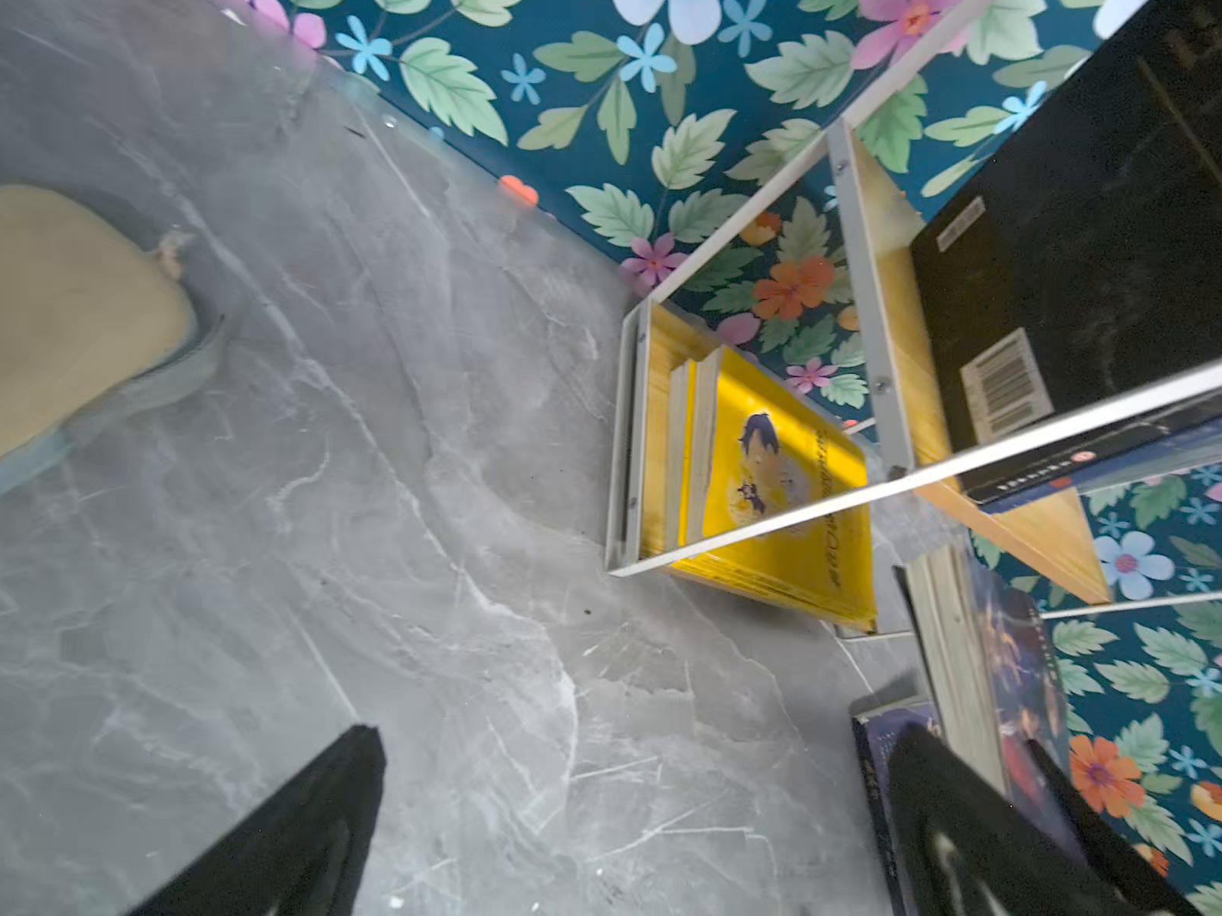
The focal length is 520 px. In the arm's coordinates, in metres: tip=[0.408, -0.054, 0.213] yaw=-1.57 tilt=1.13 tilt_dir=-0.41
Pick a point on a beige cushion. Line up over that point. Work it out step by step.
Beige cushion: pixel (55, 308)
Going straight down, the gripper lands at: (348, 768)
Error right in the image ≈ -0.137 m
Error up in the image ≈ 0.129 m
Image right, in the arm's axes = (cos(yaw), sin(yaw)) = (cos(-1.57), sin(-1.57)) = (0.001, -1.000)
Image up, in the arm's axes = (-sin(yaw), cos(yaw)) = (1.000, 0.001)
Move = error right × image right + error up × image up = -0.137 × (0.001, -1.000) + 0.129 × (1.000, 0.001) = (0.129, 0.137) m
Goal = tip + move = (0.408, -0.054) + (0.129, 0.137) = (0.537, 0.083) m
Distance to move = √(0.129² + 0.137²) = 0.188 m
Lined up to begin with (within 0.02 m)? 0.188 ≥ 0.02, so no
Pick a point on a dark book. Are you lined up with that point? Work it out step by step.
Dark book: pixel (1185, 215)
Going straight down, the gripper lands at: (348, 768)
Error right in the image ≈ 0.140 m
Error up in the image ≈ 0.144 m
Image right, in the arm's axes = (cos(yaw), sin(yaw)) = (cos(-1.57), sin(-1.57)) = (0.001, -1.000)
Image up, in the arm's axes = (-sin(yaw), cos(yaw)) = (1.000, 0.001)
Move = error right × image right + error up × image up = 0.140 × (0.001, -1.000) + 0.144 × (1.000, 0.001) = (0.144, -0.140) m
Goal = tip + move = (0.408, -0.054) + (0.144, -0.140) = (0.552, -0.194) m
Distance to move = √(0.144² + (-0.140)²) = 0.201 m
Lined up (within 0.02 m)? 0.201 ≥ 0.02, so no
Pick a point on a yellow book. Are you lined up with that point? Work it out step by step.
Yellow book: pixel (769, 459)
Going straight down, the gripper lands at: (348, 768)
Error right in the image ≈ 0.226 m
Error up in the image ≈ 0.188 m
Image right, in the arm's axes = (cos(yaw), sin(yaw)) = (cos(-1.57), sin(-1.57)) = (0.001, -1.000)
Image up, in the arm's axes = (-sin(yaw), cos(yaw)) = (1.000, 0.001)
Move = error right × image right + error up × image up = 0.226 × (0.001, -1.000) + 0.188 × (1.000, 0.001) = (0.188, -0.226) m
Goal = tip + move = (0.408, -0.054) + (0.188, -0.226) = (0.596, -0.280) m
Distance to move = √(0.188² + (-0.226)²) = 0.294 m
Lined up (within 0.02 m)? 0.294 ≥ 0.02, so no
